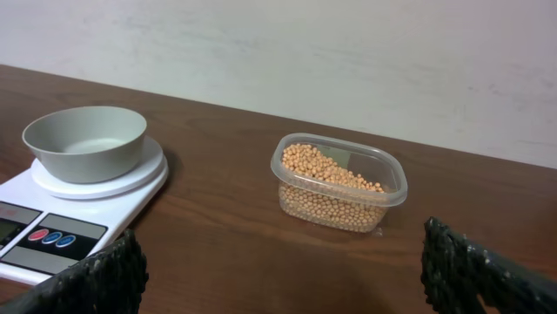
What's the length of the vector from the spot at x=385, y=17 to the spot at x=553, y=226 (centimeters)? About 42.1cm.
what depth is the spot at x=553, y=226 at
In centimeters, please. 41.1cm from the camera.
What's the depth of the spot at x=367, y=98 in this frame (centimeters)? Approximately 58.1cm.
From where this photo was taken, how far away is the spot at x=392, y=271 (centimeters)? The spot at x=392, y=271 sits about 30.4cm away.
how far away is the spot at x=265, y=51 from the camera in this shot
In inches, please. I'd say 22.4in.
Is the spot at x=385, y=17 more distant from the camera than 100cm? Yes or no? no
